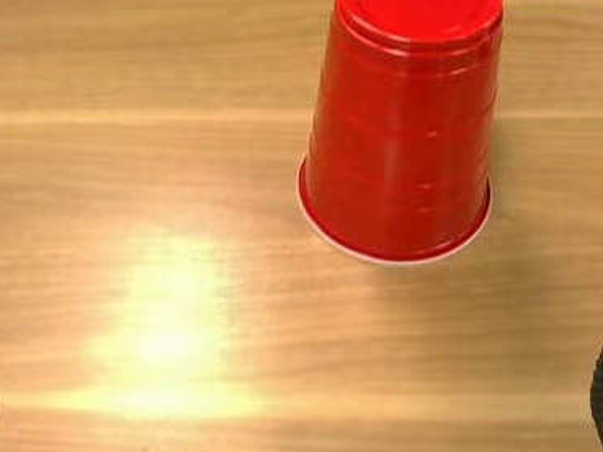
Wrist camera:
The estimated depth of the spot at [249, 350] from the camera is 27 cm.
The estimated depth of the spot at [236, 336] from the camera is 27 cm.
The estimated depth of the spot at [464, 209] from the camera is 28 cm.
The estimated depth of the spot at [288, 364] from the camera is 26 cm.
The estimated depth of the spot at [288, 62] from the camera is 38 cm.
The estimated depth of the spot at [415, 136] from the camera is 24 cm.
